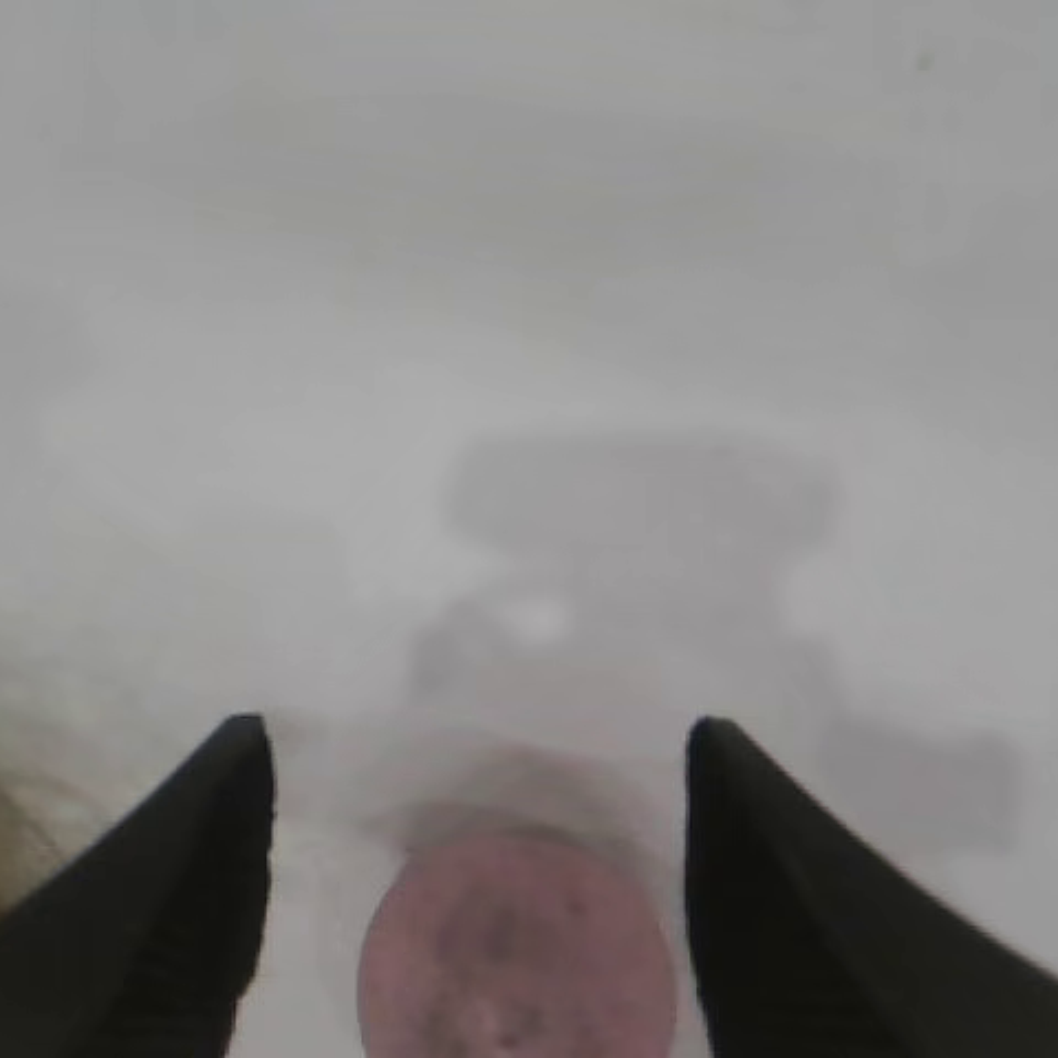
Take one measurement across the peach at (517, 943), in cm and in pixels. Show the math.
True size ≈ 6.1 cm
Endpoints: (364, 943), (668, 943)
Apparent size = 668 - 364 = 304 px
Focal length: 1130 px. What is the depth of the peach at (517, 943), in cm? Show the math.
Distance from the camera = focal length · true size / apparent size = 1130 · 6.1 / 304 = 22.7 cm
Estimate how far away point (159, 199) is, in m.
0.27
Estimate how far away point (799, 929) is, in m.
0.09
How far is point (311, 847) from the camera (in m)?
0.25
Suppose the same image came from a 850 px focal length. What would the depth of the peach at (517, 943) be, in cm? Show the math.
Distance from the camera = focal length · true size / apparent size = 850 · 6.1 / 304 = 17.1 cm
